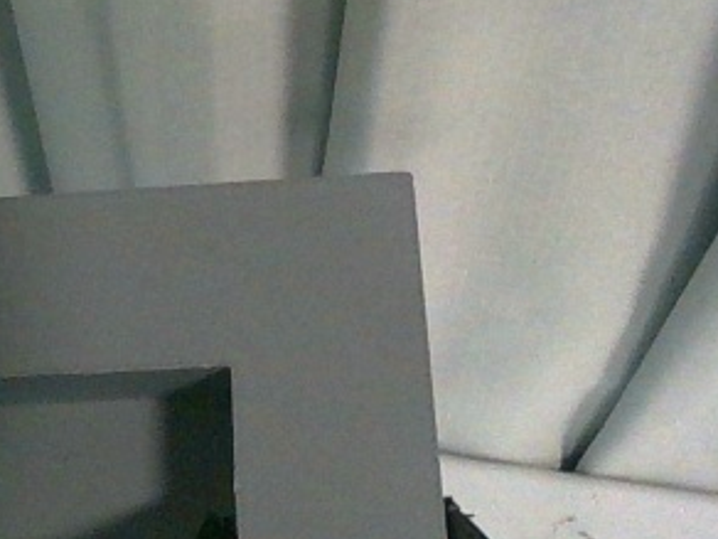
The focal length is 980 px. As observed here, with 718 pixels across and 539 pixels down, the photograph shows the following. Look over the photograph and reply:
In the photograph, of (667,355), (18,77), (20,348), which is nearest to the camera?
(20,348)

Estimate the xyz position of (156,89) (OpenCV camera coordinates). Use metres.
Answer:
(-0.054, -0.047, 0.256)

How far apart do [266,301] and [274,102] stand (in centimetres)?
17.8

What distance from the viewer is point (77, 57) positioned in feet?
0.845

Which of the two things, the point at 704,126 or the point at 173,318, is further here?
the point at 704,126

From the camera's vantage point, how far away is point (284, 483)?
0.297 feet

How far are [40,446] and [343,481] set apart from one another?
3.6 centimetres

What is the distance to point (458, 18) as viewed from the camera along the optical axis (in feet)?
0.771

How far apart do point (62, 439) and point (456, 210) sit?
19.9 cm

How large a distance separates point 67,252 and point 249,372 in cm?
2.3

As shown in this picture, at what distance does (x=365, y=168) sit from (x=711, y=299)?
0.113 metres

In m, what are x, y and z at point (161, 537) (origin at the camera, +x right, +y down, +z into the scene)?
(-0.021, 0.029, 0.102)

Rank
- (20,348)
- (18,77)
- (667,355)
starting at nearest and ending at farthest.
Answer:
(20,348) < (18,77) < (667,355)

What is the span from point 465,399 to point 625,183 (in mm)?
123

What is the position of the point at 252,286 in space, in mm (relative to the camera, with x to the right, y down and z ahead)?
(-11, 2, 98)

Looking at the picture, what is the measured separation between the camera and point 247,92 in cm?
26.1

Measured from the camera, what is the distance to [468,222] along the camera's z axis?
0.295 m

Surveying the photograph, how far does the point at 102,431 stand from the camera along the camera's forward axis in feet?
0.344

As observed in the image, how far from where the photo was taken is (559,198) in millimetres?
289

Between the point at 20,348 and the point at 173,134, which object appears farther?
the point at 173,134

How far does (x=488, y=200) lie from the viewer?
0.944 ft

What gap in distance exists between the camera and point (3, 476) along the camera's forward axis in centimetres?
10.3
